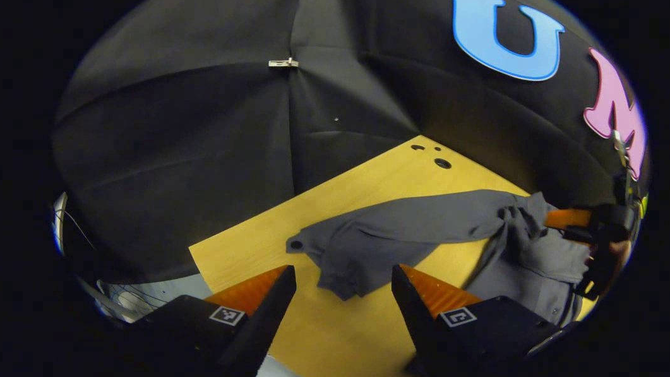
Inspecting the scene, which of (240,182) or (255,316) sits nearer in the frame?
(255,316)

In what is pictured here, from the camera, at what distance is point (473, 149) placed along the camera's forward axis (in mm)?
526

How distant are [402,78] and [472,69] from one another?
0.789 feet

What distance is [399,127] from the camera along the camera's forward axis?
0.671m

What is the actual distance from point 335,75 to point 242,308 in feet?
2.275

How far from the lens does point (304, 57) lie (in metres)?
0.516

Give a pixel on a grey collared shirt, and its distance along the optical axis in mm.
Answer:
[396,231], 310 mm

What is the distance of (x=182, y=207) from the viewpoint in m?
0.574

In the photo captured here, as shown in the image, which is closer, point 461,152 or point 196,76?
point 196,76

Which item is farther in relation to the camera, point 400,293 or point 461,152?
point 461,152

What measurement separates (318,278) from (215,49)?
65.9 cm

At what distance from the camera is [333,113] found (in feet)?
2.157

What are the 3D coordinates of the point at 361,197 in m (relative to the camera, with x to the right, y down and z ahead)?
(0.051, 0.020, 0.390)

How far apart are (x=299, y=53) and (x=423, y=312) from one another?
2.373 ft

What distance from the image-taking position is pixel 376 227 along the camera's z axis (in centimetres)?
31.3

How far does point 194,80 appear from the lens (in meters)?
0.383

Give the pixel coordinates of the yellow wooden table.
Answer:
(334, 338)

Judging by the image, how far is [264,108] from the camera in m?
0.569

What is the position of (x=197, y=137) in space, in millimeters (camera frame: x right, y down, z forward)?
(-422, -166, 494)
